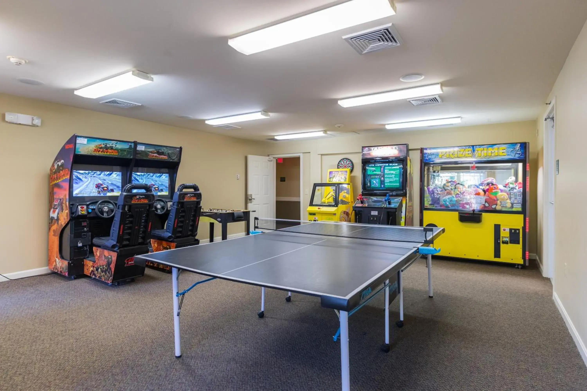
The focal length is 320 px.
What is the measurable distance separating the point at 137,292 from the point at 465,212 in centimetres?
508

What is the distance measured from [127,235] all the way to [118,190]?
129 cm

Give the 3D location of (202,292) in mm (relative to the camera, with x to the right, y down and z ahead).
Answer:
(-1131, 1196, 3963)

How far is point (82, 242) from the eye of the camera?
4.50 meters

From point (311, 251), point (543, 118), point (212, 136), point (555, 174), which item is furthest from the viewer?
point (212, 136)

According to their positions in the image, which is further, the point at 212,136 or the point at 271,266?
the point at 212,136

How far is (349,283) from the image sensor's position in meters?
1.66

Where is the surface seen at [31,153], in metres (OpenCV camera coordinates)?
(-3.74, -0.60, 4.58)

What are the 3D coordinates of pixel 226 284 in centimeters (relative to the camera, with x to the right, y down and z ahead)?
(-89, 119, 426)

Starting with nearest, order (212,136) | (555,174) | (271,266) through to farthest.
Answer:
(271,266) < (555,174) < (212,136)

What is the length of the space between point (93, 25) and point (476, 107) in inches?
196

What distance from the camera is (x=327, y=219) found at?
643 centimetres

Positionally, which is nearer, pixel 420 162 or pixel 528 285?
pixel 528 285

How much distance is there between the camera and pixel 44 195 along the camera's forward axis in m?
4.75

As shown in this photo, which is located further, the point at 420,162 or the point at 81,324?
the point at 420,162

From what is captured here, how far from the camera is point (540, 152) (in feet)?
16.8

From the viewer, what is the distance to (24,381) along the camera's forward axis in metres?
2.15

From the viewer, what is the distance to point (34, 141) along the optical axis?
4.60m

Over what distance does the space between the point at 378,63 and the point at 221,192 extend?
5117 millimetres

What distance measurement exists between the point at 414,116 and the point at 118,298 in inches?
205

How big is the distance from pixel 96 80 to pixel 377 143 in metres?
5.50

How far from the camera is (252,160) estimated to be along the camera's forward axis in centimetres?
805

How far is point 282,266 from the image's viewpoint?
2023 millimetres
